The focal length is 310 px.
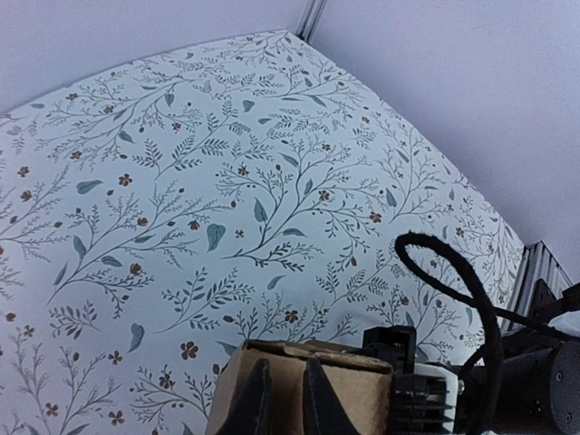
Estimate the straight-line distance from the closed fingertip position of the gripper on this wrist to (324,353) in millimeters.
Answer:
19

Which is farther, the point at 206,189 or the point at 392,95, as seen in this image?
the point at 392,95

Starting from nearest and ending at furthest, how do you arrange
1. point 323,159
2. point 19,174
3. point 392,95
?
point 19,174, point 323,159, point 392,95

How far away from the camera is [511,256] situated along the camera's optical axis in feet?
1.48

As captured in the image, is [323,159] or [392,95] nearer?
[323,159]

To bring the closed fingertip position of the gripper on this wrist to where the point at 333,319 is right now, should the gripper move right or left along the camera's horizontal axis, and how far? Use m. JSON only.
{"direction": "right", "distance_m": 0.047}

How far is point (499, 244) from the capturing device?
45.7cm

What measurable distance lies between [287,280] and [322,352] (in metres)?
0.21

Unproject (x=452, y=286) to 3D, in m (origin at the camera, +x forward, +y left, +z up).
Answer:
(0.374, -0.226, -0.101)

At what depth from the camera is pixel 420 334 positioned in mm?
322

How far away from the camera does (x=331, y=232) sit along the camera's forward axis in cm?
36.3

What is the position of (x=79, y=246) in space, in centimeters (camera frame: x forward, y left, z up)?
(26.5, 21.1, -3.4)

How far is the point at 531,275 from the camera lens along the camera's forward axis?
1.472ft

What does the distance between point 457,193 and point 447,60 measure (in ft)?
0.86

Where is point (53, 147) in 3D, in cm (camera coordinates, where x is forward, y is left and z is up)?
(31.1, 29.8, 8.4)

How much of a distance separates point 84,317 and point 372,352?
0.25m

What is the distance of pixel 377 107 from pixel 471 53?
0.22 m

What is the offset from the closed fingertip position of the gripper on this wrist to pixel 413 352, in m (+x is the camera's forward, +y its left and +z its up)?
(0.078, -0.079, -0.035)

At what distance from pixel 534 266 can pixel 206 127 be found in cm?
63.7

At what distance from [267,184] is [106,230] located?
0.640ft

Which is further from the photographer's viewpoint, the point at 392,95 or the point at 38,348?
the point at 392,95

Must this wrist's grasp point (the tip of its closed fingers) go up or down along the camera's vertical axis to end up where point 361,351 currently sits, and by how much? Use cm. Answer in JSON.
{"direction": "down", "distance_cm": 3.0}

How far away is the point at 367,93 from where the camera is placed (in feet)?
1.88

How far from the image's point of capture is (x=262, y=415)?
6.3 cm

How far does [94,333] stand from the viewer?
0.749 feet

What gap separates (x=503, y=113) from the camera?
468 mm

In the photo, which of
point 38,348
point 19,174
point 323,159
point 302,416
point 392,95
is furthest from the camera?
point 392,95
